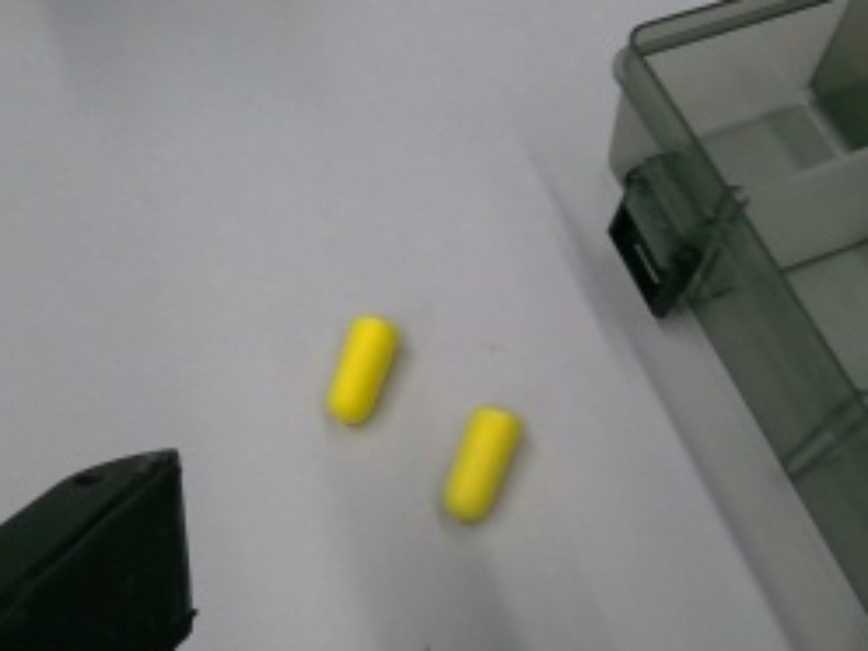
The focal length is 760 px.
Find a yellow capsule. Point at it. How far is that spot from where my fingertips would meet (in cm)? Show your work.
Where the fingertips would meet: at (531, 464), depth ~ 11.2 cm
Yellow capsule: at (491, 435), depth ~ 16.8 cm
Ahead = object depth - fingertip depth = 16.8 - 11.2 = 5.6 cm
Right of the fingertips ~ -0.4 cm
Down from the fingertips ~ -0.3 cm
Distance = sqrt(ahead**2 + right**2 + down**2) = sqrt(5.6**2 + (-0.4)**2 + (-0.3)**2) = 5.6 cm
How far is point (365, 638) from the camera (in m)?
0.163
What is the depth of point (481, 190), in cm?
20.6
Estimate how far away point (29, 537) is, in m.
0.068
